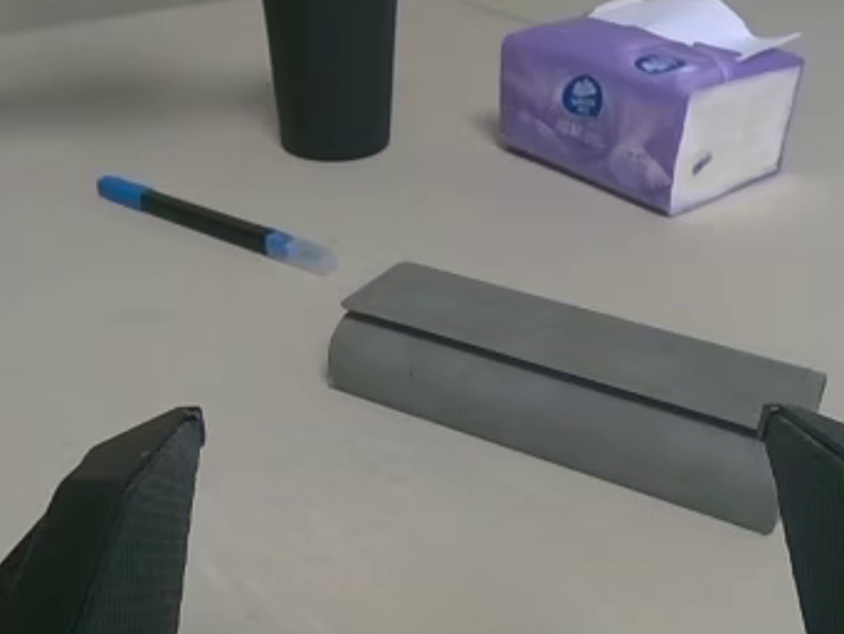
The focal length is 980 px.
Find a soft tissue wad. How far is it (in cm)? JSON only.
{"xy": [655, 99], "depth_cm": 45.2}
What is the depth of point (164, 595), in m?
0.11
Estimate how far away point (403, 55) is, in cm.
70.2
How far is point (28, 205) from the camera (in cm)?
48.3
